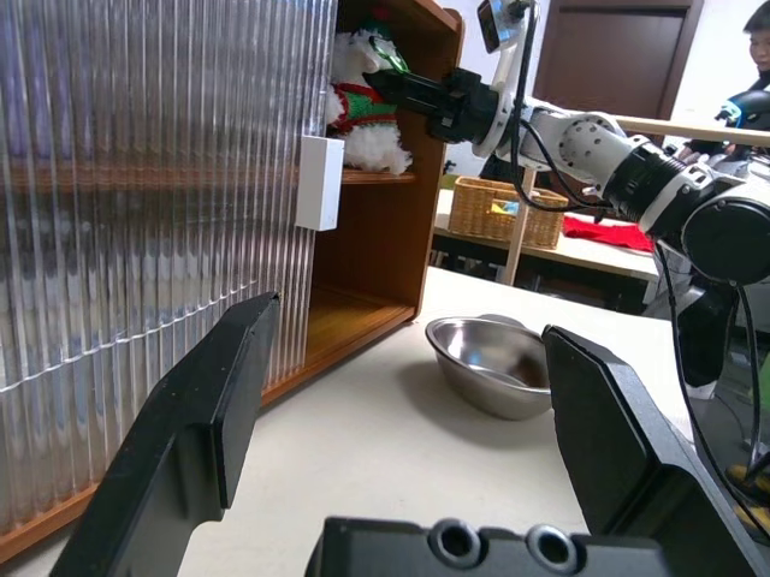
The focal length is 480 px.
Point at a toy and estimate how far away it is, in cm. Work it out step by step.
Pixel: (359, 119)
Opposite edges: (363, 25), (369, 169)
Size in pixels = √((369 − 363)² + (169 − 25)²) = 144 px
Physical size ≈ 12.1 cm
Depth = focal length × physical size / size in pixels = 480 × 12.1 / 144 = 40.3 cm
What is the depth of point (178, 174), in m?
0.22
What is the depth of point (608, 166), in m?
0.38
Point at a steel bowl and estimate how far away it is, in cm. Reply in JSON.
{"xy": [490, 357], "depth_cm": 44.6}
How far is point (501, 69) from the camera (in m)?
0.40
